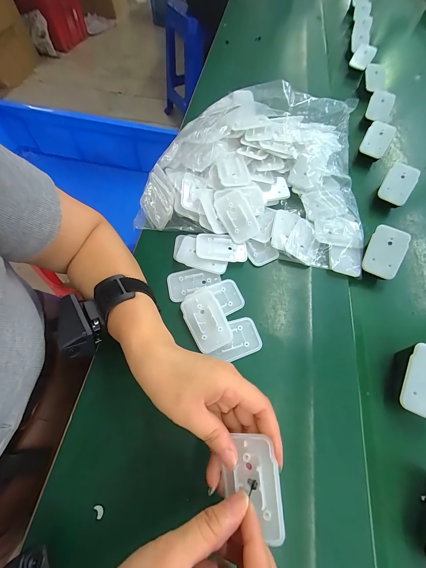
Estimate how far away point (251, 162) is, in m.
0.331
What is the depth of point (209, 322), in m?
0.280
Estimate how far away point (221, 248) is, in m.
0.326
